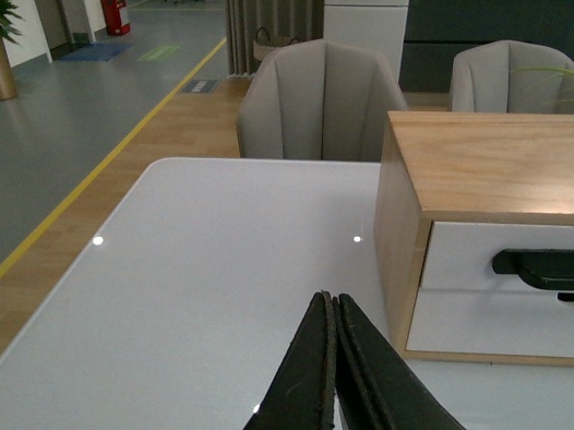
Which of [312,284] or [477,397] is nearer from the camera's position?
[477,397]

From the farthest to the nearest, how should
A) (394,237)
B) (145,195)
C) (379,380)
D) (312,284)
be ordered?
1. (145,195)
2. (312,284)
3. (394,237)
4. (379,380)

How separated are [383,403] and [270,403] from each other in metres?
0.017

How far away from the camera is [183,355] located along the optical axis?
1.692 ft

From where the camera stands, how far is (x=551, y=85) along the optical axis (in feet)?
3.500

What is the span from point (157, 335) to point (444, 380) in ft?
1.126

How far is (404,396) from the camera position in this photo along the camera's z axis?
0.067 m

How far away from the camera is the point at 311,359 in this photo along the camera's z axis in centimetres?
7.6

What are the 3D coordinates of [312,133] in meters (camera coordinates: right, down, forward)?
(0.063, -0.198, 1.063)

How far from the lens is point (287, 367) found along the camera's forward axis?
0.073 metres

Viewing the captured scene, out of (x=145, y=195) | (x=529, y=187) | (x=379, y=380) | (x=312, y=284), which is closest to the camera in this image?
(x=379, y=380)

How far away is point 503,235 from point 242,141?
754mm

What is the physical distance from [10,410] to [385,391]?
20.61 inches

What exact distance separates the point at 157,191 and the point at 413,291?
22.69 inches

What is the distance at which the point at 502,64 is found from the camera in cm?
111.8

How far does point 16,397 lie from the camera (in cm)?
46.7

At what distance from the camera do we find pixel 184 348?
0.525m

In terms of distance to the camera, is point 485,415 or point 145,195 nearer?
point 485,415

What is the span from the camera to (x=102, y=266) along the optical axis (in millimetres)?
653

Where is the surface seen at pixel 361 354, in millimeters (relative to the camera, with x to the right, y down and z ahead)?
(13, 25, 77)

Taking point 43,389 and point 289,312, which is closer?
point 43,389

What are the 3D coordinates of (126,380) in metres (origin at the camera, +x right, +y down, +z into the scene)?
(-0.181, 0.186, 0.487)

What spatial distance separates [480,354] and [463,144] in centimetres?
23.8
